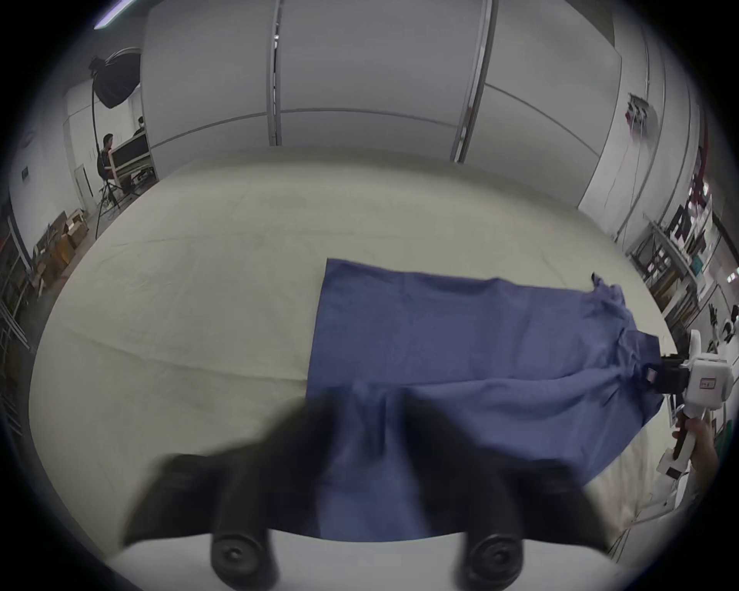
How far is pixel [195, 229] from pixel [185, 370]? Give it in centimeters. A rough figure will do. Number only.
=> 25
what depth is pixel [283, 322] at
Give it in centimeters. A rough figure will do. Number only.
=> 20
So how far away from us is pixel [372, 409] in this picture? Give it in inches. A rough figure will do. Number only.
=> 5
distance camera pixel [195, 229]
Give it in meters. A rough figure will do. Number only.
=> 0.28
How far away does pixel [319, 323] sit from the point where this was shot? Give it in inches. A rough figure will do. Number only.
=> 8
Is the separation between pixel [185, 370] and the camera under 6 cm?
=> No
